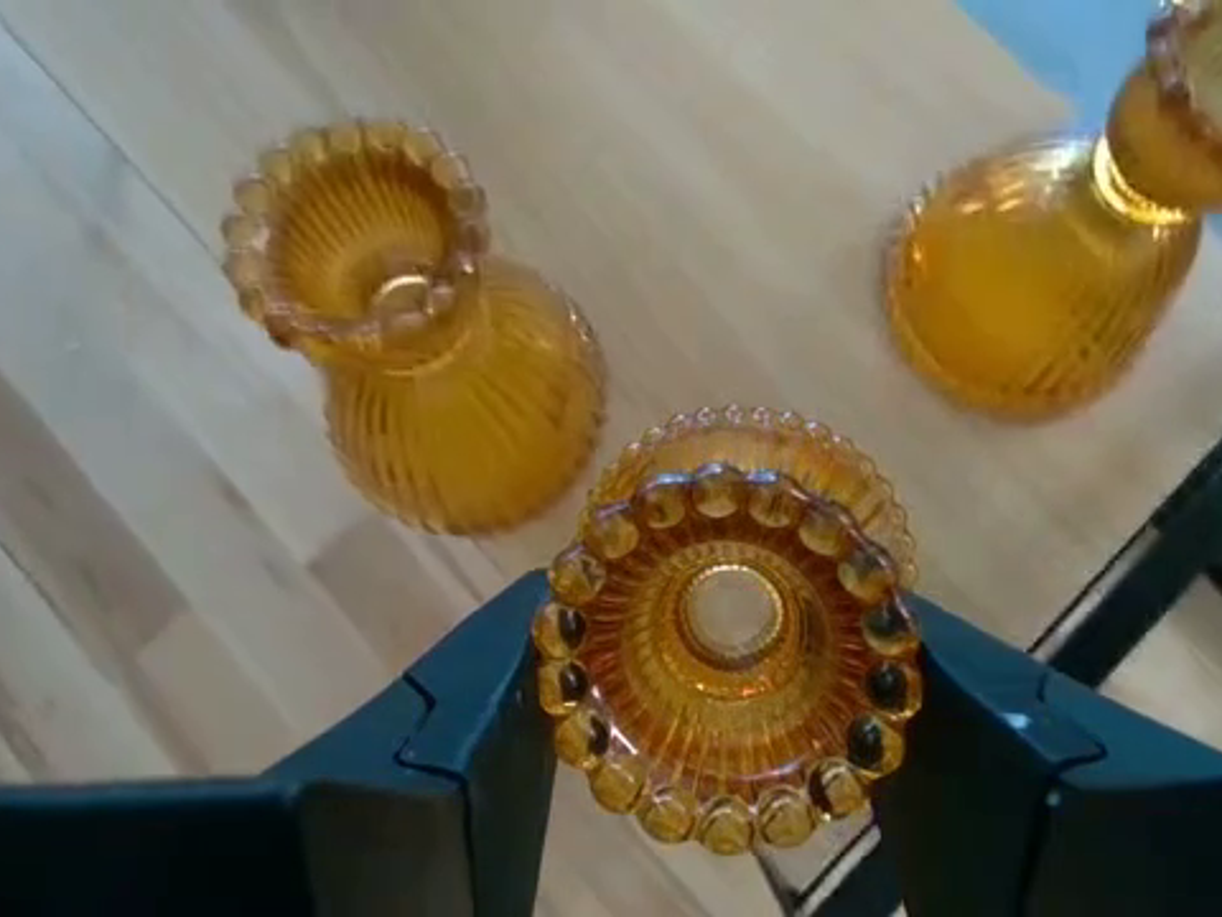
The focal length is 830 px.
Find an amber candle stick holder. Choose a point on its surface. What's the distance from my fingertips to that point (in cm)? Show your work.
Where the fingertips would meet: at (712, 599), depth ≈ 10.9 cm
Amber candle stick holder: at (726, 638), depth ≈ 8.6 cm
Forward = object depth − fingertip depth = 8.6 − 10.9 = -2.3 cm
Right of the fingertips ≈ -0.1 cm
Down from the fingertips ≈ 0.0 cm
Straight-line distance = √(forward² + right² + down²) = √((-2.3)² + (-0.1)² + 0.0²) = 2.3 cm
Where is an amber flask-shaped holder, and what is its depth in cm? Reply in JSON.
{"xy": [454, 317], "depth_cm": 12.7}
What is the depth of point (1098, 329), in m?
0.18
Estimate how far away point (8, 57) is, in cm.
38.2
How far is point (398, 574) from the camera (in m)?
0.34
